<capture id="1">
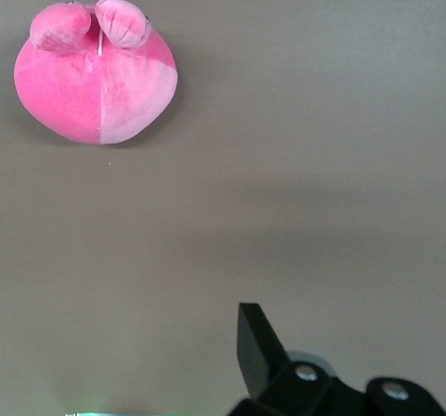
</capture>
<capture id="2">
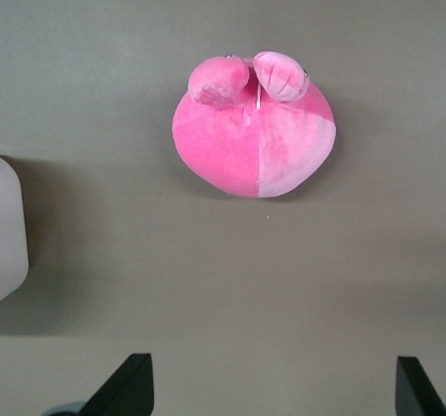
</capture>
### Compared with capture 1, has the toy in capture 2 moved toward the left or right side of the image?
right

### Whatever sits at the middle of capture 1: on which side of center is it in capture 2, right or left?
right

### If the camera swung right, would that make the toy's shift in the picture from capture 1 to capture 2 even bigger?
no

